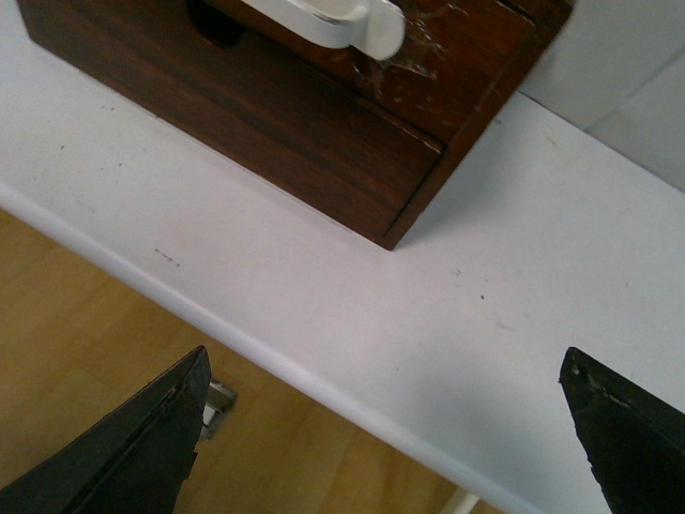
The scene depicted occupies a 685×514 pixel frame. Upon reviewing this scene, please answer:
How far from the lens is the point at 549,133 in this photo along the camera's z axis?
0.515 m

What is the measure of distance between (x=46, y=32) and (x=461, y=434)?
1.416 ft

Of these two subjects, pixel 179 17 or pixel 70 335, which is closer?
pixel 179 17

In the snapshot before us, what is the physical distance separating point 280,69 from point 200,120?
3.85 inches

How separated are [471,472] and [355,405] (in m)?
0.088

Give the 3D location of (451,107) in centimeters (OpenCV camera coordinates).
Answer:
(5.9, -8.5, 23.2)

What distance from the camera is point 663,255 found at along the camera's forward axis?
0.462 meters

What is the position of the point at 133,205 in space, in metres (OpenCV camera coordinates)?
(-0.149, -0.040, 0.301)

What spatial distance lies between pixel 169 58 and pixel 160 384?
27.6 centimetres

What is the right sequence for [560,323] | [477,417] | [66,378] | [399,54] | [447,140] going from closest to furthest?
1. [399,54]
2. [447,140]
3. [477,417]
4. [560,323]
5. [66,378]

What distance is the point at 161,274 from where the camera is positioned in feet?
0.923

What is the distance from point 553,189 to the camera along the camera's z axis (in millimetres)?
463

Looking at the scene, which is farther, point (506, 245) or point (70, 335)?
point (70, 335)

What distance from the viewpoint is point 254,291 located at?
295 mm

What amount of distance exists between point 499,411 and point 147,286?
0.260 meters

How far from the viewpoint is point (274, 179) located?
0.338 meters

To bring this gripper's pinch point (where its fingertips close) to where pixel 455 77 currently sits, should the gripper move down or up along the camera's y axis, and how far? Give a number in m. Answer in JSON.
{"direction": "up", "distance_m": 0.118}

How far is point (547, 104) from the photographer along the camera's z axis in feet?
1.748

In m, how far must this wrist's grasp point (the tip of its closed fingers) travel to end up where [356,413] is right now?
0.192

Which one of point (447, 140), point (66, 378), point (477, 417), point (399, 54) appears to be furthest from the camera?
point (66, 378)

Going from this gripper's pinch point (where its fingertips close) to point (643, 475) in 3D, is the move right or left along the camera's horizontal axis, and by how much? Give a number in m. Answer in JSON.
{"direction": "right", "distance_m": 0.046}

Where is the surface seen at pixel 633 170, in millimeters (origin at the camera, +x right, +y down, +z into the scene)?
(362, -114, 526)

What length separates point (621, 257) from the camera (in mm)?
440

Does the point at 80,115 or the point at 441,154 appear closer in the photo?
the point at 441,154

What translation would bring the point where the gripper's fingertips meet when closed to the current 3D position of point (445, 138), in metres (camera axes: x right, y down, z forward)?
(0.052, -0.094, 0.147)

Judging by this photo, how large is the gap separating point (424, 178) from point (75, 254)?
9.31 inches

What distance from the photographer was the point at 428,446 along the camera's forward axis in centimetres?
27.8
